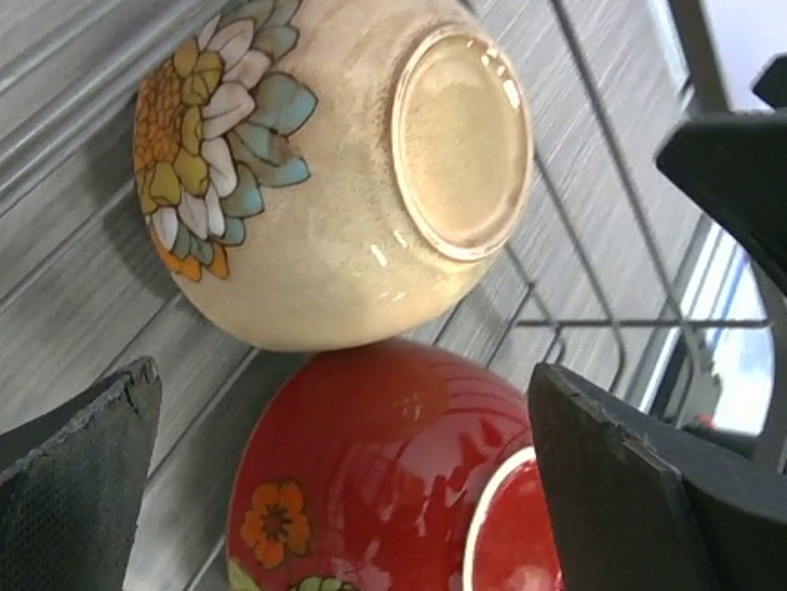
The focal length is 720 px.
### Looking at the beige bowl at (331,157), how wide is it? I need it in mm. Leave out the unit.
99

### Which sits in front relative to the camera, the red bowl at (393,530) or the beige bowl at (331,157)?
beige bowl

